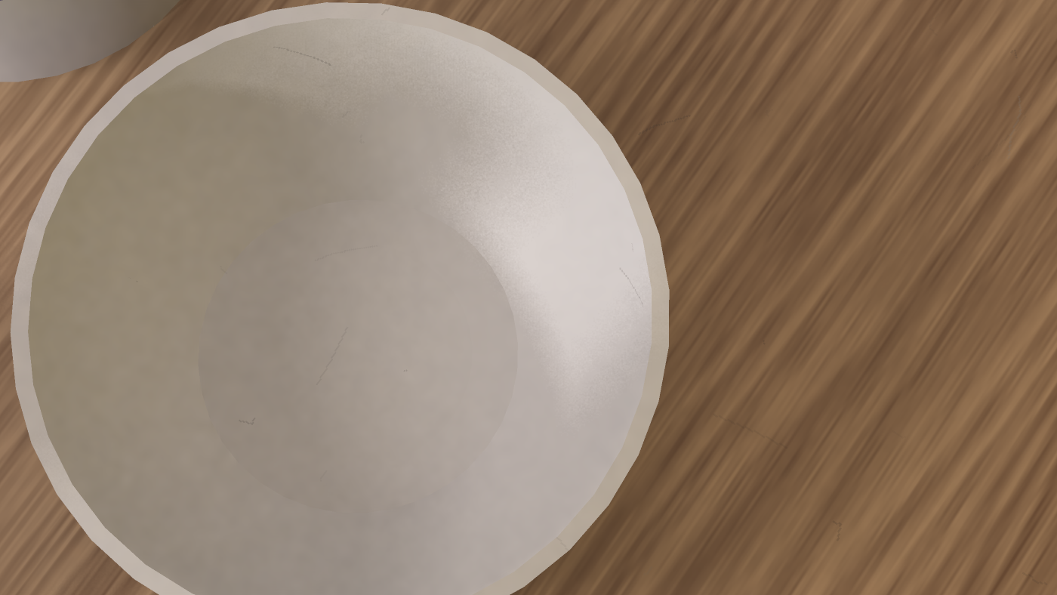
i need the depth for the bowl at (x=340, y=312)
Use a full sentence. The distance between the camera and the bowl at (x=340, y=312) comes out to 37.4 centimetres.
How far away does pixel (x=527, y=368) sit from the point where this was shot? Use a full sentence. Pixel (x=527, y=368) has a depth from the camera of 37.0 centimetres.
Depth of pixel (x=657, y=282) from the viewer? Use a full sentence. In camera coordinates, pixel (x=657, y=282) has a depth of 33.8 centimetres.
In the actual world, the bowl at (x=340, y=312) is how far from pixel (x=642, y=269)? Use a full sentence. distance from the bowl at (x=340, y=312) to pixel (x=642, y=269) is roughly 6.4 centimetres
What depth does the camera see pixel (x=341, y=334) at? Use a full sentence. In camera coordinates, pixel (x=341, y=334) has a depth of 37.3 centimetres.
